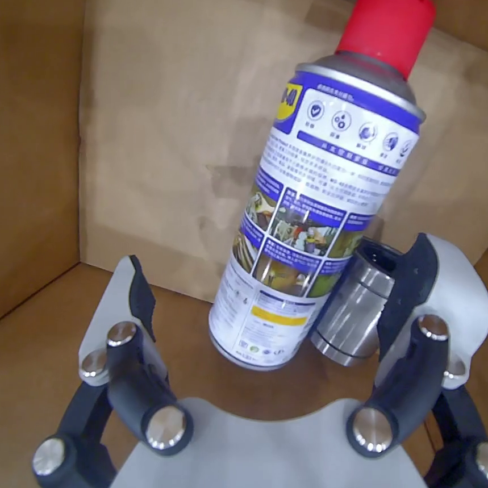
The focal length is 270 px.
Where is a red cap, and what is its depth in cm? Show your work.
Position in the image: (387, 28)
Opposite edges: (353, 10), (424, 40)
Apparent size = sqrt((424 - 353)^2 + (40 - 10)^2) = 77 px
Physical size: about 3.1 cm
Distance = focal length * physical size / apparent size = 270 * 3.1 / 77 = 10.9 cm
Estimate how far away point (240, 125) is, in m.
0.162
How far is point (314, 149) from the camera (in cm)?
10.6
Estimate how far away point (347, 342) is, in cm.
16.8
